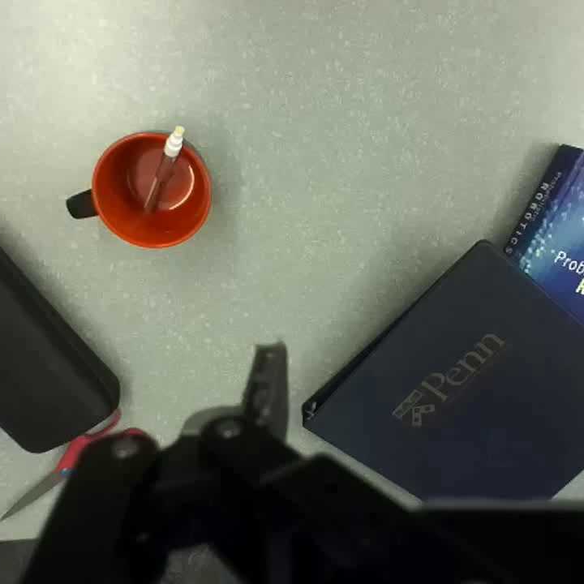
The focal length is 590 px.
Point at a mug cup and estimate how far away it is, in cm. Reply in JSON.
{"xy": [123, 212], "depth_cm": 50.1}
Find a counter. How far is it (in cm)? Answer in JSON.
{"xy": [324, 146], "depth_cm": 54.6}
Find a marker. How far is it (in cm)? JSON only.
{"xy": [162, 173], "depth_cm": 47.0}
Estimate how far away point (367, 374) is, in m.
0.580
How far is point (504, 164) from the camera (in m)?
0.577
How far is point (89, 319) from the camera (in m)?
0.573
